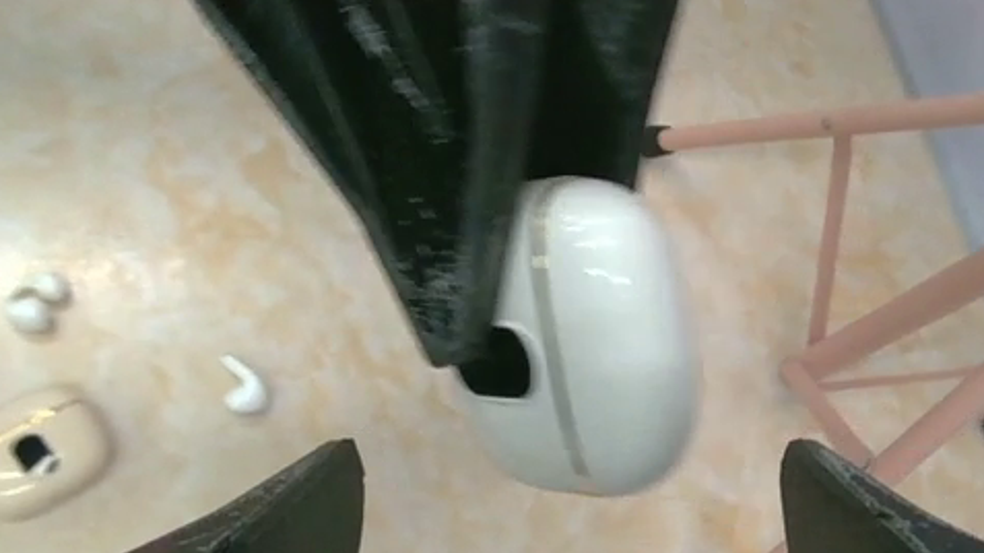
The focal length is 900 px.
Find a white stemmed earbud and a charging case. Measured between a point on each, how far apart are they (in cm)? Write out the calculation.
White stemmed earbud: pixel (246, 397), depth ≈ 41.2 cm
Charging case: pixel (580, 384), depth ≈ 13.6 cm
Difference in the image plane ≈ 16.1 cm
Depth difference = 41.2 - 13.6 = 27.6 cm
Total distance = √(difference in the image plane² + depth difference²) = √(16.1² + 27.6²) = 32.0 cm
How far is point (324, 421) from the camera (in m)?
0.431
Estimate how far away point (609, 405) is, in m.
0.136
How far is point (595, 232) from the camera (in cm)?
13.4
